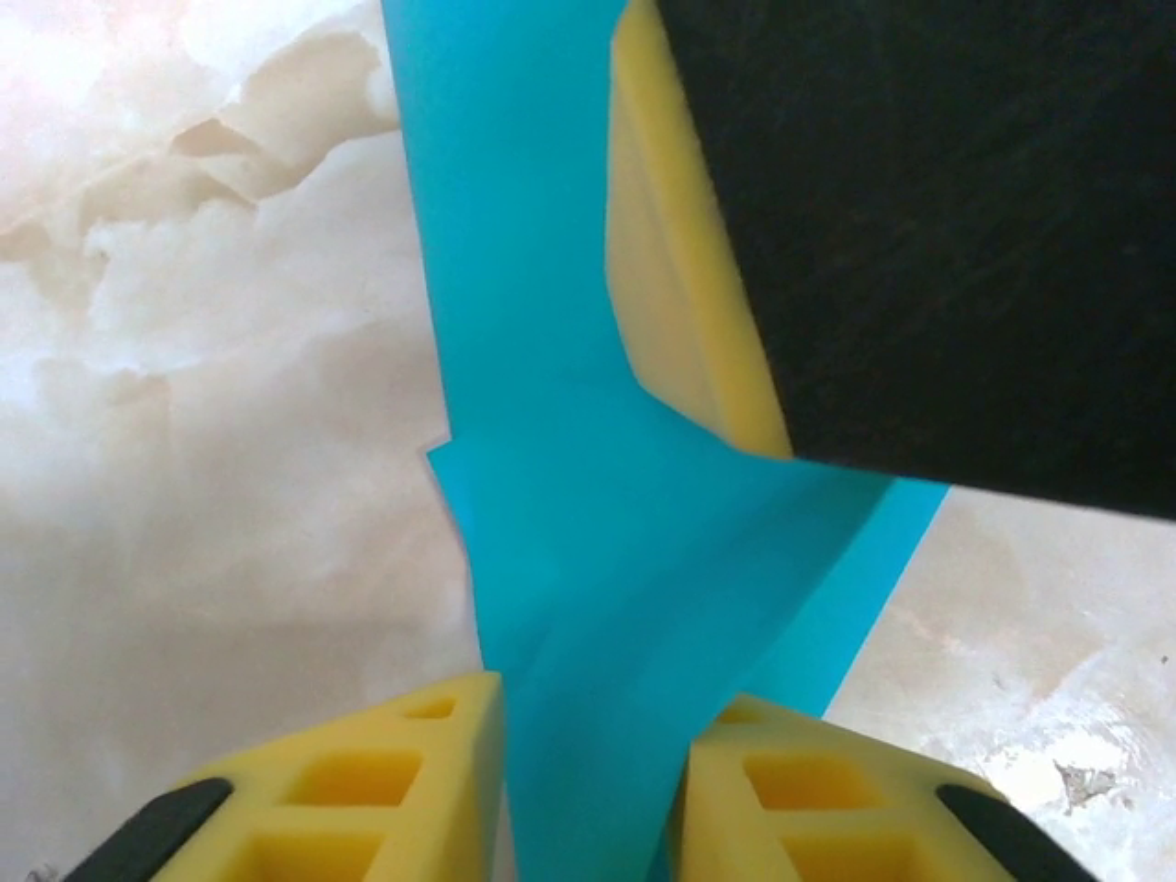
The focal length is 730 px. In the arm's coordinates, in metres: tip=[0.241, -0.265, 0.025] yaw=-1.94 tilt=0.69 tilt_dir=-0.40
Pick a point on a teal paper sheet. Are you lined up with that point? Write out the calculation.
Teal paper sheet: at (664, 570)
Spot straight below the gripper: (581, 707)
Offset right in the image ≈ 0.012 m
Offset up in the image ≈ 0.019 m
Image right, in the arm's axes = (cos(yaw), sin(yaw)) = (cos(-1.94), sin(-1.94)) = (-0.361, -0.933)
Image up, in the arm's axes = (-sin(yaw), cos(yaw)) = (0.933, -0.361)
Move = offset right · image right + offset up · image up = 0.012 · (-0.361, -0.933) + 0.019 · (0.933, -0.361) = (0.013, -0.018) m
Target = tip + move = (0.241, -0.265) + (0.013, -0.018) = (0.254, -0.283) m
Distance to move = √(0.013² + (-0.018)²) = 0.022 m
Lined up (within 0.02 m)? 0.022 ≥ 0.02, so no
